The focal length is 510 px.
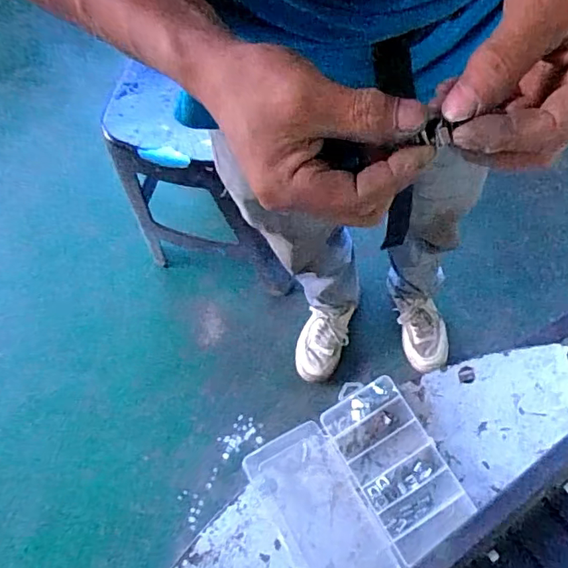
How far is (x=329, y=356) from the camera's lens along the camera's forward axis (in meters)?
1.172

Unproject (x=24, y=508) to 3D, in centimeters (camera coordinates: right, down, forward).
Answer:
(-61.0, 53.2, 126.2)

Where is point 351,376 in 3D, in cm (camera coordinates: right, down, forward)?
(16.5, 22.4, 121.2)

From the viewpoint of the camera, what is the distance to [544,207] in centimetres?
128.9

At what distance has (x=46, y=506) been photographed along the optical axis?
1253mm

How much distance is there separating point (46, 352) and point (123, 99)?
74.7 centimetres

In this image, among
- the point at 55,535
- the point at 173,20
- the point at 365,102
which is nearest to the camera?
the point at 365,102

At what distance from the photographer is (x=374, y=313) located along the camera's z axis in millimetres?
1235

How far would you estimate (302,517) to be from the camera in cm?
61.9

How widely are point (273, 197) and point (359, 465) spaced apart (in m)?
0.469

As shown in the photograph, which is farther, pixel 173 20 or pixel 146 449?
pixel 146 449

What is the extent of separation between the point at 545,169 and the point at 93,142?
1.391 meters

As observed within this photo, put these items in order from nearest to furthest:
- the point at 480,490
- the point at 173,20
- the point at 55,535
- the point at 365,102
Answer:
the point at 365,102
the point at 173,20
the point at 480,490
the point at 55,535

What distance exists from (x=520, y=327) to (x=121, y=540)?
3.521 feet

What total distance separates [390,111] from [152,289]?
1195 mm

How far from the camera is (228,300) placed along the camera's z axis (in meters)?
1.312

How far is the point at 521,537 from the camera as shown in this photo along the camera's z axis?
543 millimetres

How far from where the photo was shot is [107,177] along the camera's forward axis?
5.370 ft

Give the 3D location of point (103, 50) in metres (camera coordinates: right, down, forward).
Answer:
(-0.630, -0.827, 1.879)

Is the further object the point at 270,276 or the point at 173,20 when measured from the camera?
the point at 270,276

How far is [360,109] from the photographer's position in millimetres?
245

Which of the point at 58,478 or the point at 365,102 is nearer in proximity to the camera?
the point at 365,102

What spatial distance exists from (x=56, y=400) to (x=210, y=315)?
43.8 cm
